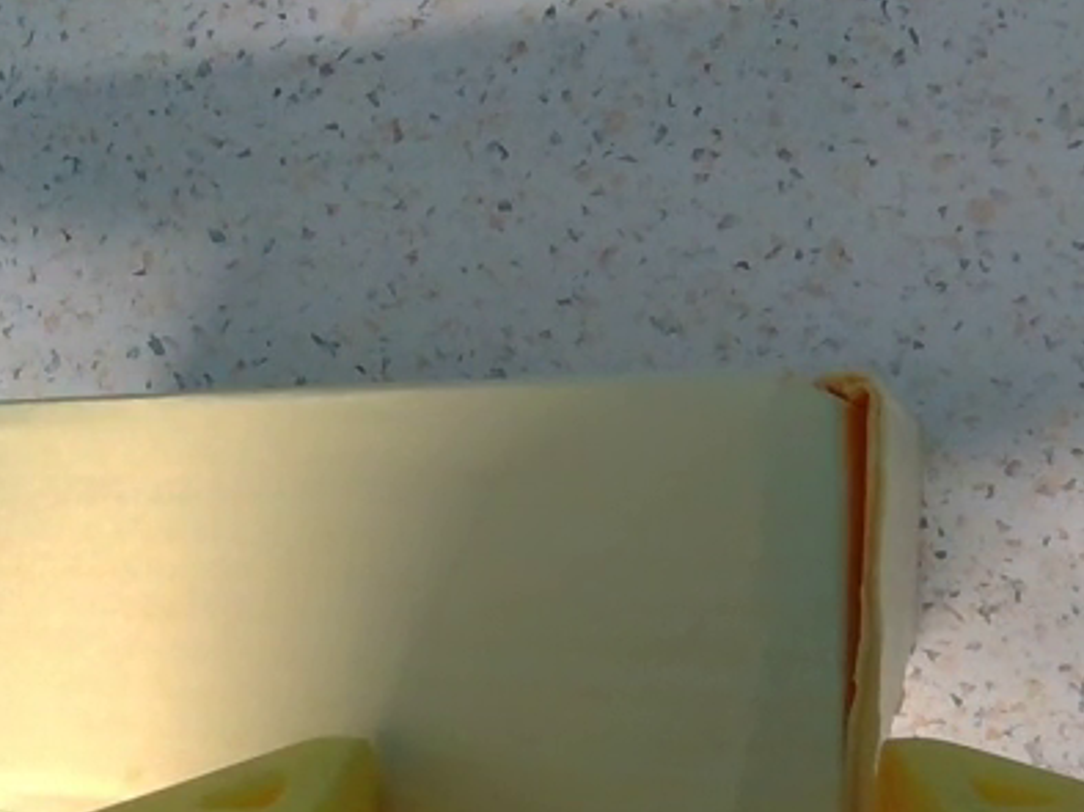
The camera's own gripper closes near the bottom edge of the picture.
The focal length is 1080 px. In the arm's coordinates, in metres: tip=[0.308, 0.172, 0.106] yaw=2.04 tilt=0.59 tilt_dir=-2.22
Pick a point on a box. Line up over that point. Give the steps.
Box: at (414, 604)
Where the gripper would land: (625, 793)
Error right in the picture ≈ -0.016 m
Error up in the picture ≈ 0.016 m
Picture right, in the arm's axes = (cos(yaw), sin(yaw)) = (cos(2.04), sin(2.04)) = (-0.452, 0.892)
Picture up, in the arm's axes = (-sin(yaw), cos(yaw)) = (-0.892, -0.452)
Move = error right × picture right + error up × picture up = -0.016 × (-0.452, 0.892) + 0.016 × (-0.892, -0.452) = (-0.007, -0.022) m
New position = tip + move = (0.308, 0.172) + (-0.007, -0.022) = (0.301, 0.150) m
Distance to move = √((-0.007)² + (-0.022)²) = 0.023 m
Already lined up (within 0.02 m)? 0.023 ≥ 0.02, so no
